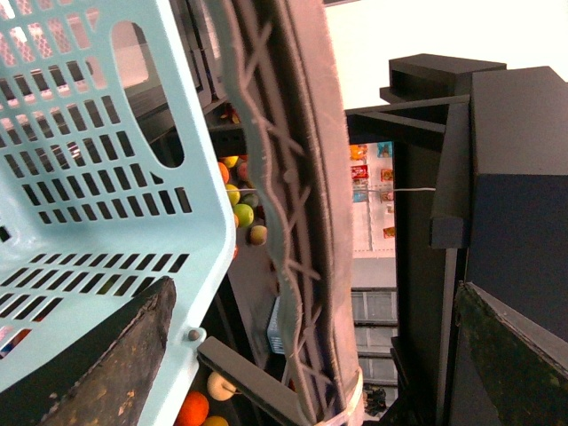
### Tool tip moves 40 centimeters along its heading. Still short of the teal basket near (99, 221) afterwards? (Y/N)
N

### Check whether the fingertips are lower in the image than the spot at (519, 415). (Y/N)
N

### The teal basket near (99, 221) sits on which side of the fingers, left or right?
left

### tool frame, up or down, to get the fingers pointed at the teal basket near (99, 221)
down

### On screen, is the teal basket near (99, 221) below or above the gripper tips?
above

